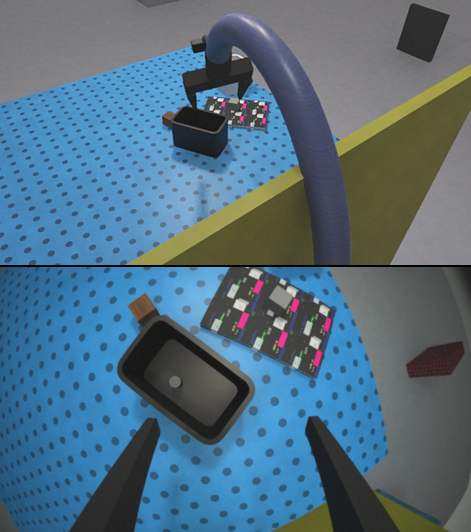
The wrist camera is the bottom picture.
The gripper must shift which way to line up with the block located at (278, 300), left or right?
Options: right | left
right
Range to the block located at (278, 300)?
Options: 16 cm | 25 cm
25 cm
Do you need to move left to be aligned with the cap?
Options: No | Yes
Yes
